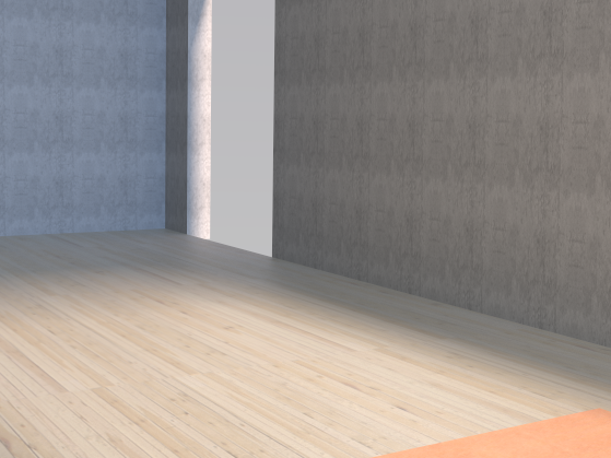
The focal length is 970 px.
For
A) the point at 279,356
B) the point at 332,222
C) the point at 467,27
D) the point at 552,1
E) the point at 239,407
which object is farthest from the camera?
the point at 332,222

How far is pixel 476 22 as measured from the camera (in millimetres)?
4509

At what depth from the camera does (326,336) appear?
161 inches

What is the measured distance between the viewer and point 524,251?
4.29m

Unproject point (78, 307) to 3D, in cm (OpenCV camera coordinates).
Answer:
(-106, 37, 471)

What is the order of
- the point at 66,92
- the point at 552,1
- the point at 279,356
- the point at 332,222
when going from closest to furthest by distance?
1. the point at 279,356
2. the point at 552,1
3. the point at 332,222
4. the point at 66,92

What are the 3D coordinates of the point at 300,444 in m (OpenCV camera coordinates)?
(-0.01, 0.60, 2.74)

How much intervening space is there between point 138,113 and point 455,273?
392 cm

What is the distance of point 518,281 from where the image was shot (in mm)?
4333

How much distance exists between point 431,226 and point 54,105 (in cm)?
378

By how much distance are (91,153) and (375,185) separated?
3.17m

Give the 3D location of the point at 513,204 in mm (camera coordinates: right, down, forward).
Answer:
(943, -108, 4338)

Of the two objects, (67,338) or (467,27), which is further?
(467,27)

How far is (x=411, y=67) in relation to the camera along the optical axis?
498cm

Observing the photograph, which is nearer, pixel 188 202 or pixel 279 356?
pixel 279 356

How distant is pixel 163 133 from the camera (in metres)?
7.99

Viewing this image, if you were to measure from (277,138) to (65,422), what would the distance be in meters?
3.59

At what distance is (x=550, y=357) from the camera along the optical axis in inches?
146

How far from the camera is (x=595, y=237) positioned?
3.91 m

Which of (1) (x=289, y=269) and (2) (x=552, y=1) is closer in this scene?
(2) (x=552, y=1)

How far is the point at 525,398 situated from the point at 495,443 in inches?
19.1

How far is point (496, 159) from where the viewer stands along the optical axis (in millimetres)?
4424

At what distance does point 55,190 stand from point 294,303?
3417 mm
